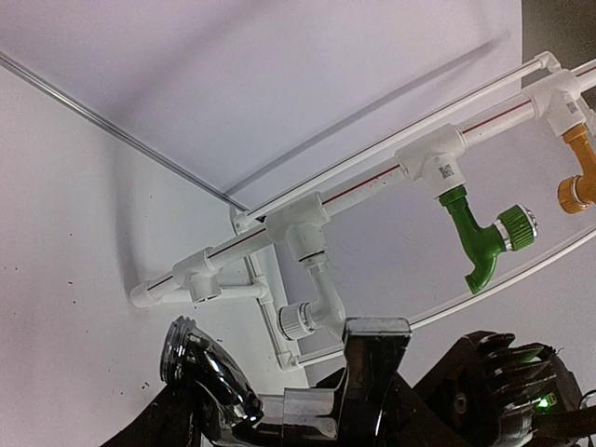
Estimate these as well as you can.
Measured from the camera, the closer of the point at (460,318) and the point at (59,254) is the point at (59,254).
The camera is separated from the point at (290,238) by 31.3 cm.
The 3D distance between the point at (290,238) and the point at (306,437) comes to 24.1 cm.
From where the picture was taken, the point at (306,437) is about 7.6 cm away.
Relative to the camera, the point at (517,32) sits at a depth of 56.7 cm.
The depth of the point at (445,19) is 52.9 cm.
